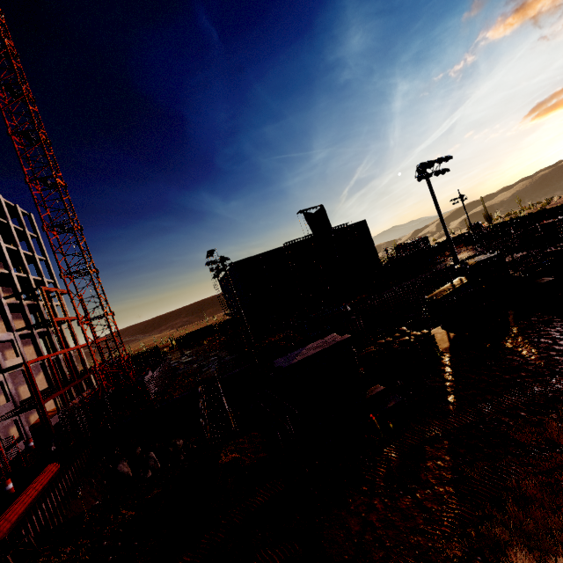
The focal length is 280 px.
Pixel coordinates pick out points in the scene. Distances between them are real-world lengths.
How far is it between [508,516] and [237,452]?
10155mm

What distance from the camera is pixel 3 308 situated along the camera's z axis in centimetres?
3195

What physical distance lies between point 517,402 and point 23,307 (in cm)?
4859

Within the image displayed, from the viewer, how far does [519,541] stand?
5.89m

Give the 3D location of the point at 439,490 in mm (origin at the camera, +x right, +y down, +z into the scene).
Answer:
(4411, 5836, 7863)

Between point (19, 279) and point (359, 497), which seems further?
point (19, 279)

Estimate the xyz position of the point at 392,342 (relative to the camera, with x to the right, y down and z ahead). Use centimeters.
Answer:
(666, 366, 1684)

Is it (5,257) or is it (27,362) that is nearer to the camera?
(27,362)

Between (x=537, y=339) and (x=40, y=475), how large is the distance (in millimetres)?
29011

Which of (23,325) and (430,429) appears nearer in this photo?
(430,429)

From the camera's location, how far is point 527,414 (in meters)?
9.39

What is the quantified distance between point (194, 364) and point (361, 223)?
114 ft

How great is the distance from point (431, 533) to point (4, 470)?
29.2m

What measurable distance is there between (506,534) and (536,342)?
1081cm

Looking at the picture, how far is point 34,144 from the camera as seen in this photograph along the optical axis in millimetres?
28984

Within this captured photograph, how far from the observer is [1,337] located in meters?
30.0

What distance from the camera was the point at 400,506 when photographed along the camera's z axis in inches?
308

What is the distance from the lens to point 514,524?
6.40 metres

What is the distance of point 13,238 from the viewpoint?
3944cm

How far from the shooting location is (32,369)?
132ft

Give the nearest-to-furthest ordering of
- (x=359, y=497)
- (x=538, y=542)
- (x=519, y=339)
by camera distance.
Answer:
1. (x=538, y=542)
2. (x=359, y=497)
3. (x=519, y=339)

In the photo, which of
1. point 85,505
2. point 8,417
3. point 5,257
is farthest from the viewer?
point 5,257

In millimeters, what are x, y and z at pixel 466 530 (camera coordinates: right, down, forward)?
(4363, 5856, 6633)
